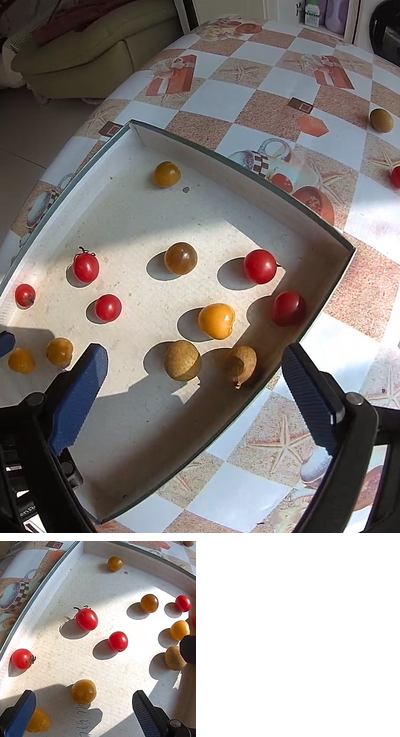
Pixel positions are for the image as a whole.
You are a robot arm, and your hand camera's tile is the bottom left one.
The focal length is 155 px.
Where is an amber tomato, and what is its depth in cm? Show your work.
Position in the image: (83, 691)
Endpoints: (71, 695), (96, 688)
Span in pixels = √((96 − 71)² + (695 − 688)²) = 26 px
Actual span ≈ 2.3 cm
Depth = focal length × actual span / span in pixels = 155 × 2.3 / 26 = 13.7 cm
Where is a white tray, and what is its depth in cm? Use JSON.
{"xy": [145, 552], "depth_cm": 16.9}
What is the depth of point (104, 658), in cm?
15.8
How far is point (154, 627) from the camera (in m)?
0.17
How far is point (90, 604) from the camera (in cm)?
17.7
